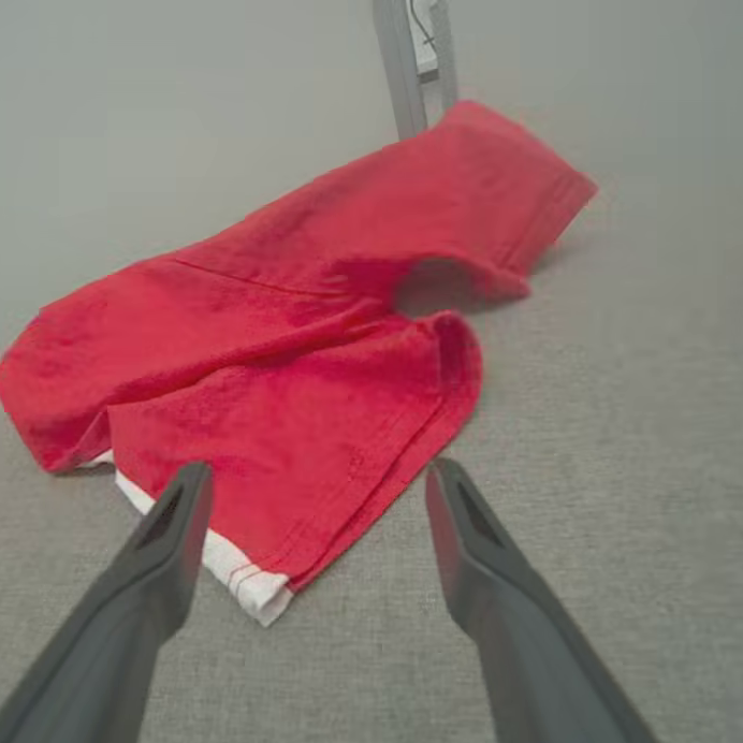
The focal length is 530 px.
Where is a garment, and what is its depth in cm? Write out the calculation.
Pixel: (234, 358)
Edges: (131, 500), (488, 109)
Apparent size = √((488 - 131)² + (500 - 109)²) = 529 px
Real size ≈ 25.5 cm
Depth = focal length · real size / apparent size = 530 · 25.5 / 529 = 25.5 cm
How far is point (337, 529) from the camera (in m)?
0.186
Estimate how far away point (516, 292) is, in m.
0.259
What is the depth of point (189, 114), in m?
0.614
